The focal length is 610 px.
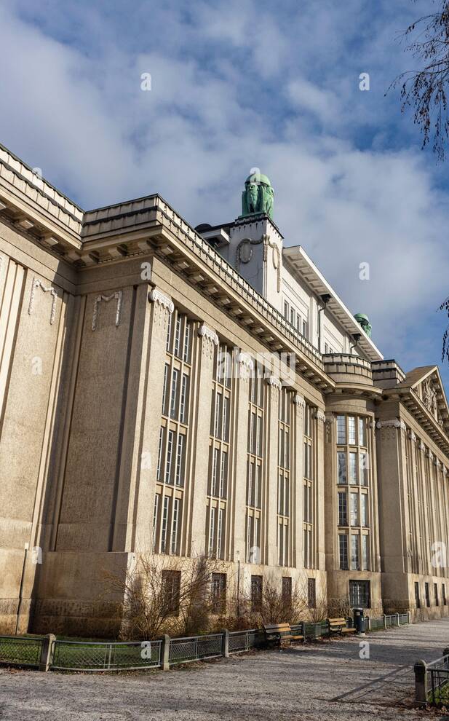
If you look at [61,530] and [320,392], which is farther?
[320,392]

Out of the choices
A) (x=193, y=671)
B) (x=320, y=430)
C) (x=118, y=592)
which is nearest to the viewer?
(x=193, y=671)

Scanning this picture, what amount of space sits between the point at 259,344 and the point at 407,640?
1771 cm

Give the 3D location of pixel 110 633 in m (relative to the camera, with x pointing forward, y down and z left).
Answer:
(21.12, 9.52, 3.99)

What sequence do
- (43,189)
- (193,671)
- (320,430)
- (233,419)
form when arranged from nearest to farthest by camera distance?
(193,671)
(43,189)
(233,419)
(320,430)

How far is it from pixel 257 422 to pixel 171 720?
25.7 m

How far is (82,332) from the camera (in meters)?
27.1

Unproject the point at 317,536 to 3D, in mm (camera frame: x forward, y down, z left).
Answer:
(40783, 11928, -6314)

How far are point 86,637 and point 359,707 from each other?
505 inches

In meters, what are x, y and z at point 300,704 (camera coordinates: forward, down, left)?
(11.31, 6.58, -1.44)

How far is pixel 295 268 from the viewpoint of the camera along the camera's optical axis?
48729 millimetres

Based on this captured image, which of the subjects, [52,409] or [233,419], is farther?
[233,419]

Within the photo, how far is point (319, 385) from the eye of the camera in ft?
145

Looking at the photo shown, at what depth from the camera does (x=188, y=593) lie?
851 inches

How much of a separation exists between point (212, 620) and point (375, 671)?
10380 mm

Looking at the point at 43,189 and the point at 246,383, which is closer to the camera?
the point at 43,189

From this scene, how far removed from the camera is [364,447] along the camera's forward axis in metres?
45.1

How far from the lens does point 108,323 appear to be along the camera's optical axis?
26.5 metres

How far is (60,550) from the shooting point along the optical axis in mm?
23756

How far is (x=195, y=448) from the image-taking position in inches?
1097

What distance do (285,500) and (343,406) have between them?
34.1 ft

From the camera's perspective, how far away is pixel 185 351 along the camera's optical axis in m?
29.0

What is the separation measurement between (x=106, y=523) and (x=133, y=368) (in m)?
6.19
